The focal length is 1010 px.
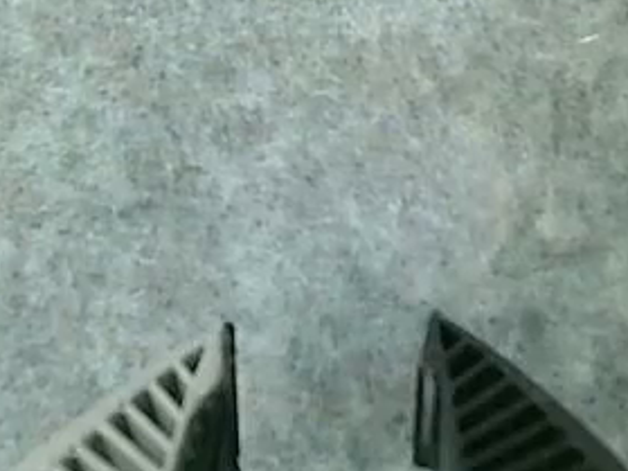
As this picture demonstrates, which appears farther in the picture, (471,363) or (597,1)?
(597,1)

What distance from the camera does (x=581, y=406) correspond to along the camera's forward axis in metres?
0.15

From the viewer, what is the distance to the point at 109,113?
0.540 ft

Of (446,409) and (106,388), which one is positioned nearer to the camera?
(446,409)

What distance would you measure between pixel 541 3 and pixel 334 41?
34mm

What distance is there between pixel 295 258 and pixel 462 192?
0.03 meters

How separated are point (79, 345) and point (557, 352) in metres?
0.07

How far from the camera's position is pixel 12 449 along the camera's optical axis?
0.15m

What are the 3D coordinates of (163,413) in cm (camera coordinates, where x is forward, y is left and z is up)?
(11.4, 1.7, -2.0)

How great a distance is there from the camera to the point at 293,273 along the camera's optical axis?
6.13 inches

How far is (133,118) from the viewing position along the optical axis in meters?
0.16

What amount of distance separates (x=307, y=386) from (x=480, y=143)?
47mm

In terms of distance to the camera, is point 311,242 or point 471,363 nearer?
point 471,363

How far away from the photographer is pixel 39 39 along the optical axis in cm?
16.9

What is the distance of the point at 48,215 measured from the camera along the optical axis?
16.1 cm

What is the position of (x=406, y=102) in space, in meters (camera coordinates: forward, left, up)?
(0.162, -0.015, 0.021)

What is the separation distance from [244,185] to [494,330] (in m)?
0.04

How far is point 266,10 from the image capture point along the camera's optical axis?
0.17 meters

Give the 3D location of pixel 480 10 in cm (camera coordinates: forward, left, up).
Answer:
(16.5, -2.7, 3.7)

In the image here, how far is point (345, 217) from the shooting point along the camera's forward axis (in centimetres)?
15.7
